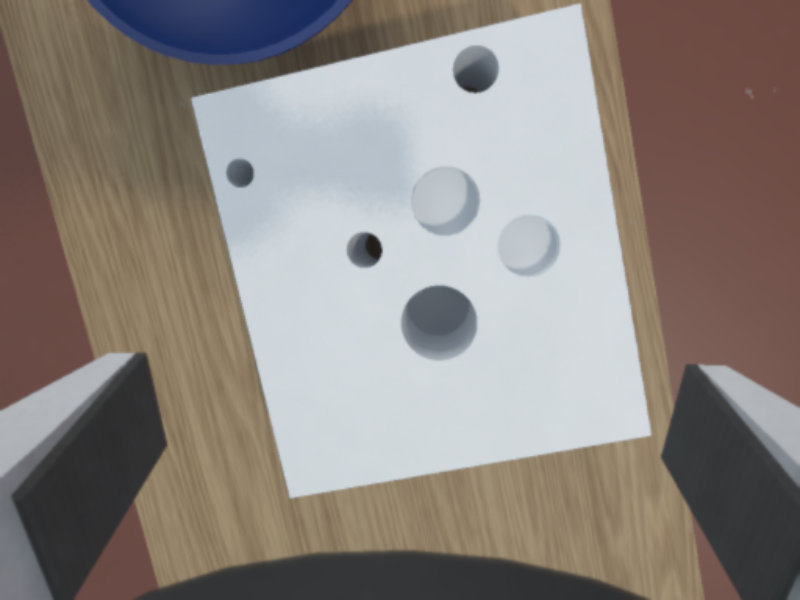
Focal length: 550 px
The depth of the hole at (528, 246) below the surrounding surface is 0.3 in.
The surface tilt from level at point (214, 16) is 39°.
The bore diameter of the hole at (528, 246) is 0.9 in.
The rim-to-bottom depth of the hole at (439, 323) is 1.9 in.
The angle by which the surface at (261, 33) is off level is 45°.
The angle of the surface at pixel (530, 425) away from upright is 90°.
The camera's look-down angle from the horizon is 82°.
